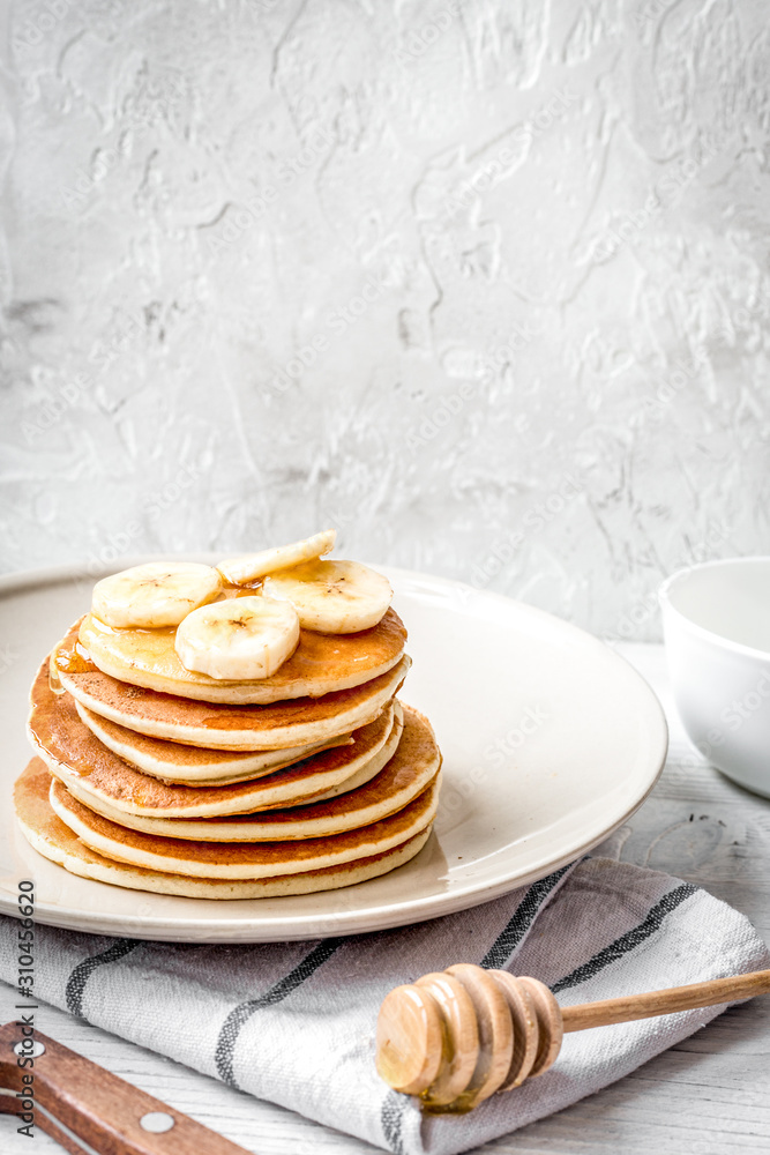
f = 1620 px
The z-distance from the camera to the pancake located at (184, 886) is 0.396 metres.
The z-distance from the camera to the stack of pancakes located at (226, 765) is 0.391 metres.
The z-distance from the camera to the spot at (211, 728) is 0.388 metres.
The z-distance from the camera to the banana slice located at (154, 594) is 0.416 metres.
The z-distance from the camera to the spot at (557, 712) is 0.491 metres.
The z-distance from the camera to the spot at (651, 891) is 0.423 metres.
